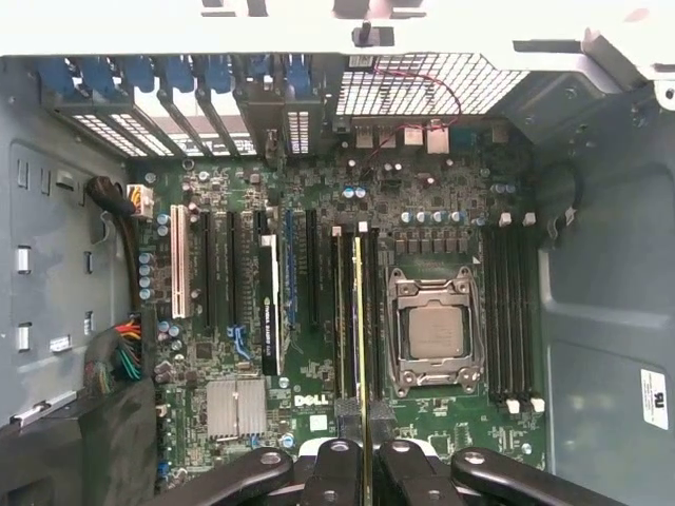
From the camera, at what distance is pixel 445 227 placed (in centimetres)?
34.2

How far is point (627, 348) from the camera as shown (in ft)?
0.833

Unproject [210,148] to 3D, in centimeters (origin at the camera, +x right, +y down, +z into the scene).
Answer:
(-9.2, -8.2, 30.7)

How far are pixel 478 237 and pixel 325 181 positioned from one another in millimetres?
134

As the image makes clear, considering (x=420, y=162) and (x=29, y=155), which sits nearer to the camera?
(x=29, y=155)

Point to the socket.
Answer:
(435, 330)

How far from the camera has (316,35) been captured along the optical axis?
7.38 inches

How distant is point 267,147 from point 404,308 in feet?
0.529

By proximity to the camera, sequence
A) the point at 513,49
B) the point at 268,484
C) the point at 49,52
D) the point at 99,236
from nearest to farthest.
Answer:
1. the point at 268,484
2. the point at 49,52
3. the point at 513,49
4. the point at 99,236

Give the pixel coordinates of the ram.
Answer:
(359, 337)

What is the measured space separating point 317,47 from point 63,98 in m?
0.141

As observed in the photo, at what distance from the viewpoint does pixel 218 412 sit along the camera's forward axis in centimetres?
31.5

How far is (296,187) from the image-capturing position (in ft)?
1.104

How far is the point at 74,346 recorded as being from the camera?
0.248 metres

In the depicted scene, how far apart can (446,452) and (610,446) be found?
0.116 metres

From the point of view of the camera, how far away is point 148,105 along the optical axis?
23.1cm

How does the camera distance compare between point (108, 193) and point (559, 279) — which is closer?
point (108, 193)

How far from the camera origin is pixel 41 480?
0.629ft

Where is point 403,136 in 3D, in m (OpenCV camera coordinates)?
(0.051, -0.093, 0.317)
